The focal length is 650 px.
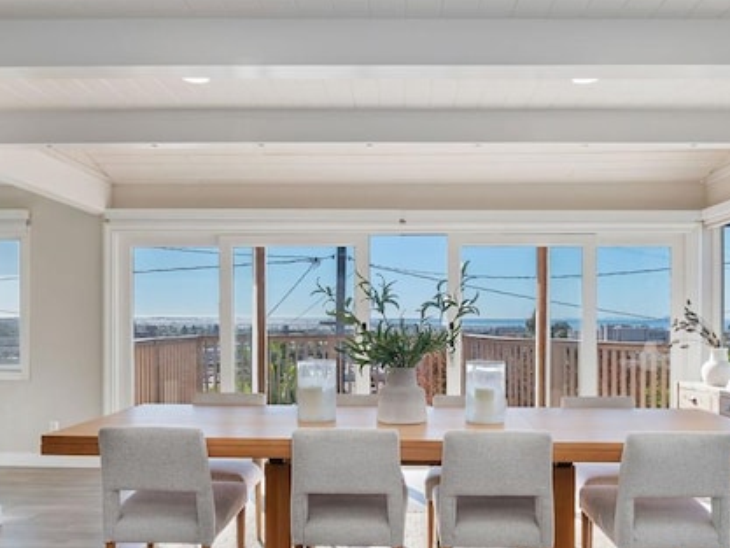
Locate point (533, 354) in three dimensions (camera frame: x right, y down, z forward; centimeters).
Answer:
(138, 66, 519)

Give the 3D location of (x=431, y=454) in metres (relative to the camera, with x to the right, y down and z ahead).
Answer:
(0.27, 0.72, 2.55)

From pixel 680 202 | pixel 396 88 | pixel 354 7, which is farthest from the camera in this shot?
pixel 680 202

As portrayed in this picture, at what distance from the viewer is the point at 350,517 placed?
2.57m

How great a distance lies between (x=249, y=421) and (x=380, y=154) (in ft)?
7.66

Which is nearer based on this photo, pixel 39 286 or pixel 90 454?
pixel 90 454

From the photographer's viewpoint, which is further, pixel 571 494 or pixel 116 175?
pixel 116 175

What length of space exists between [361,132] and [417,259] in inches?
75.3

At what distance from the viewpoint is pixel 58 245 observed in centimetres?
563

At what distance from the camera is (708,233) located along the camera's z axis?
497 cm

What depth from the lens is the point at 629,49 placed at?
2408 mm

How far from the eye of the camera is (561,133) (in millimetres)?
3524

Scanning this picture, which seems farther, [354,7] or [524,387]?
[524,387]

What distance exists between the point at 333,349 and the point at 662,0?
12.1ft

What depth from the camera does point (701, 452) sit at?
2.33 metres

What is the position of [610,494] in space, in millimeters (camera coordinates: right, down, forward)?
(1063, 957, 2689)

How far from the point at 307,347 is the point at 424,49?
11.0ft

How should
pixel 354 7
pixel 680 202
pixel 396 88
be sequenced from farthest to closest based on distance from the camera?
pixel 680 202
pixel 396 88
pixel 354 7

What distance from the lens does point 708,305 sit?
495 centimetres

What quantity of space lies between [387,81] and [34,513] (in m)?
3.48

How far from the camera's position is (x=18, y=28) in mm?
2658

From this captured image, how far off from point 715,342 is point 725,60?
2.85 meters

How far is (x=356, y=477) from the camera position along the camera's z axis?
250 cm
